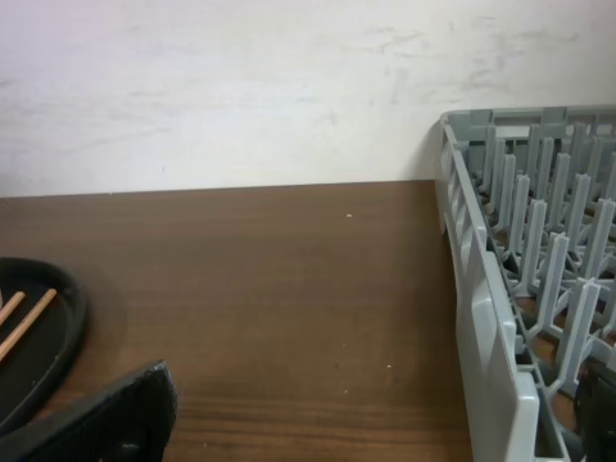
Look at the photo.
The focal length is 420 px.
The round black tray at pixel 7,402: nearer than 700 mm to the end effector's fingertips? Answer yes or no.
Yes
